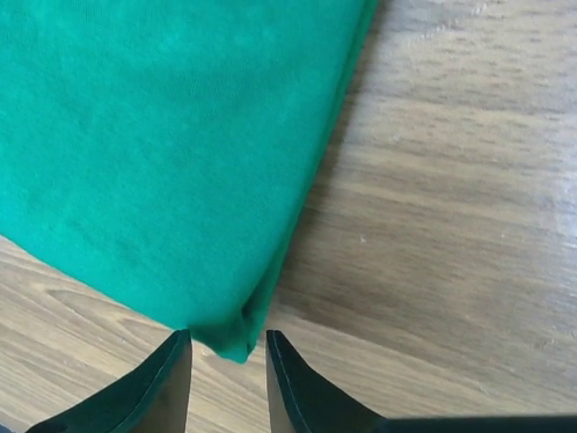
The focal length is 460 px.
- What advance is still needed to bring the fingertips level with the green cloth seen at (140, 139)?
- Estimated 3.0 centimetres.
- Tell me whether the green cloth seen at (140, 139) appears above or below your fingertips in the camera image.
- The green cloth seen at (140, 139) appears above the fingertips in the camera image.
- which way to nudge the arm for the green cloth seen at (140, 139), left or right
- That's left.
